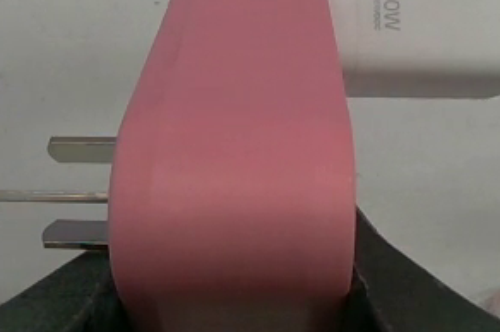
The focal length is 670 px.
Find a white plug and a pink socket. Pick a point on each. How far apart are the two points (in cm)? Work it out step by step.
White plug: at (449, 26), depth ≈ 15.6 cm
Pink socket: at (237, 180), depth ≈ 8.4 cm
Offset across the image ≈ 5.1 cm
Depth offset = 15.6 - 8.4 = 7.2 cm
Straight-line distance = sqrt(offset across the image^2 + depth offset^2) = sqrt(5.1^2 + 7.2^2) = 8.8 cm
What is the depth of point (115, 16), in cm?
39.1
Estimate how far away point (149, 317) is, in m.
0.090
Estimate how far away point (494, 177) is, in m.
0.415
